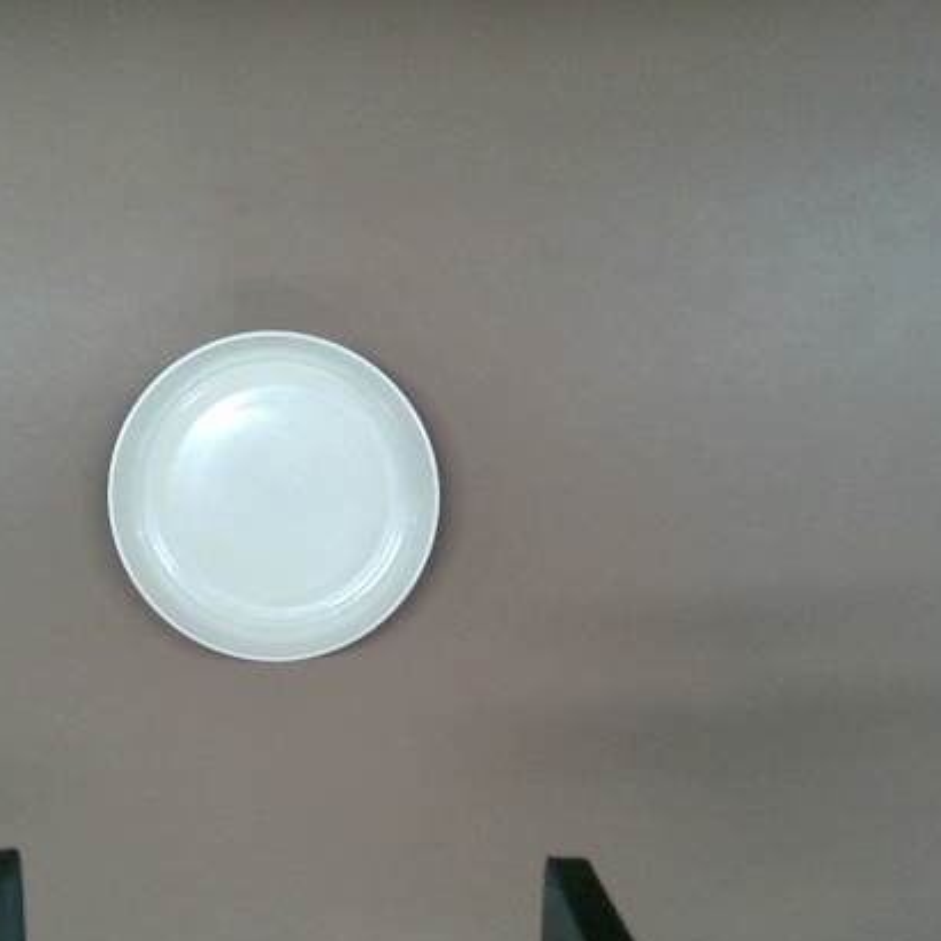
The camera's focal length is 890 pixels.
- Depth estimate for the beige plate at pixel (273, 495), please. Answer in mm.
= 553
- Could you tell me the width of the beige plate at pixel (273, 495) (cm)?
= 20.1
